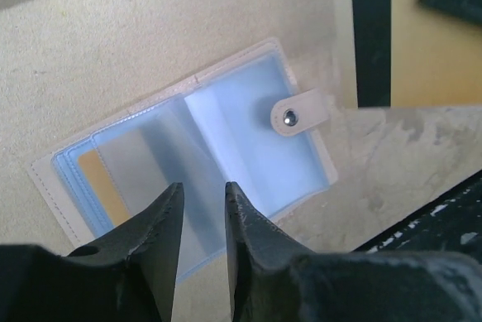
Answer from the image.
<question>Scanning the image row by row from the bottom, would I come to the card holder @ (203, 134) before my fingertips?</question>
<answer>no</answer>
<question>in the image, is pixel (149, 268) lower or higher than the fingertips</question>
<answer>lower</answer>
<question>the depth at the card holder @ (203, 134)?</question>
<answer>19.2 centimeters</answer>
